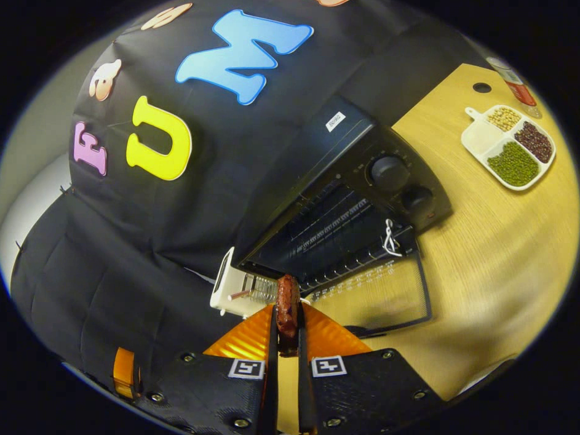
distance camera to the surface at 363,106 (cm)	39.2
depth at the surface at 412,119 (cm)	34.7
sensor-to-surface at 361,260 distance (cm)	26.4
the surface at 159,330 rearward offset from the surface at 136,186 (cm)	16.8
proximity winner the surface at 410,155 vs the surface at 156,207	surface at 410,155
